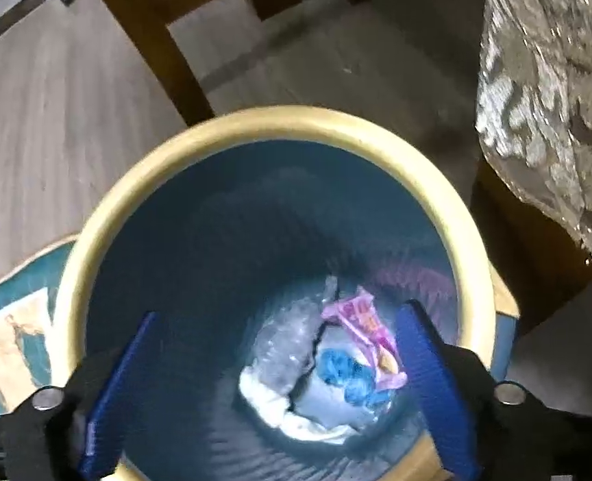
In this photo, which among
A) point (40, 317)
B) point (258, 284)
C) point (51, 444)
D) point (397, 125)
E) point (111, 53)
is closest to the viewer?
point (51, 444)

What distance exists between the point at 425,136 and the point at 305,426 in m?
0.393

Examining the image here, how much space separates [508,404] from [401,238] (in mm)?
220

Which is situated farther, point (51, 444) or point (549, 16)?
point (549, 16)

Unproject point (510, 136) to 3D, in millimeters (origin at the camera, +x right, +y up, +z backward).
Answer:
(92, 43, -160)

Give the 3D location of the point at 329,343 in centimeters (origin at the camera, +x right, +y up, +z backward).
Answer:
(3.6, -11.0, -44.1)

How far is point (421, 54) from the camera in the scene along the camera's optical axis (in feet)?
1.968

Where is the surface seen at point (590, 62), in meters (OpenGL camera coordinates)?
(0.080, 0.046, -0.086)

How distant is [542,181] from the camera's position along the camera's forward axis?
15.2cm

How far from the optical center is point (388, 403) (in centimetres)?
40.2

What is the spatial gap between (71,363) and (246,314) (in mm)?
236

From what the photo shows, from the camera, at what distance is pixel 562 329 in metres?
0.396

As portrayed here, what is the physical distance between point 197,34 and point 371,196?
0.663 metres

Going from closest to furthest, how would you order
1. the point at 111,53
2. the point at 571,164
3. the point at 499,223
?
the point at 571,164 → the point at 499,223 → the point at 111,53

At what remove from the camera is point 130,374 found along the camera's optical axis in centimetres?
8.9

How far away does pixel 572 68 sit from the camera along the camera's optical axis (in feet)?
0.313

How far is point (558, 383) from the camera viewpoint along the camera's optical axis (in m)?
0.375

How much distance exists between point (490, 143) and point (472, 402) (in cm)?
14.3

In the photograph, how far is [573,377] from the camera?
0.372m

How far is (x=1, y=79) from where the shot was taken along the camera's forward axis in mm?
966

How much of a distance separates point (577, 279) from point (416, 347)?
0.137 meters

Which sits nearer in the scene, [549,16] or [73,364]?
[549,16]

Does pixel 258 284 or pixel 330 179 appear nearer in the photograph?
pixel 330 179
